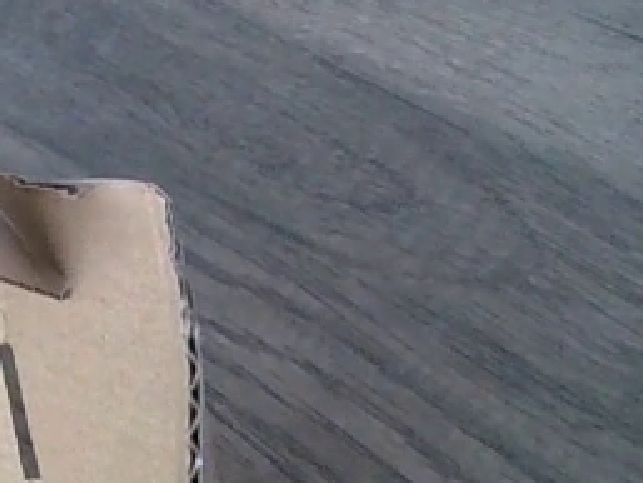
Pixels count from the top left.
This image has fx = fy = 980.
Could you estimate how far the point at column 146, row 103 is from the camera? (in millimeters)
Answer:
289 mm.
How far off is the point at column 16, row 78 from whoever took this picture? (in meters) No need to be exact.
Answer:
0.31 m.
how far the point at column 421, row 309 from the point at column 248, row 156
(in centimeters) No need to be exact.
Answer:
7 cm.
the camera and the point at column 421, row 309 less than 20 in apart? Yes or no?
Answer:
Yes.
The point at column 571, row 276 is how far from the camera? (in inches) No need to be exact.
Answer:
9 in.
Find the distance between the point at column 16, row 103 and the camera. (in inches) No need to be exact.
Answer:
12 in.
